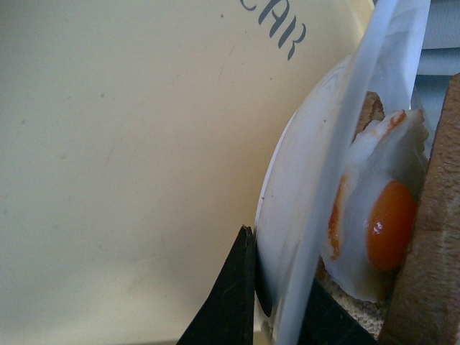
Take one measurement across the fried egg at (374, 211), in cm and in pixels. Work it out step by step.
Actual size ≈ 7.8 cm
Endpoints: (352, 296), (401, 111)
Apparent size = √((401 − 352)² + (296 − 111)²) = 191 px
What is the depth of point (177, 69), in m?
0.098
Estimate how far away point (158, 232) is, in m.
0.101
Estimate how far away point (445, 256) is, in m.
0.082
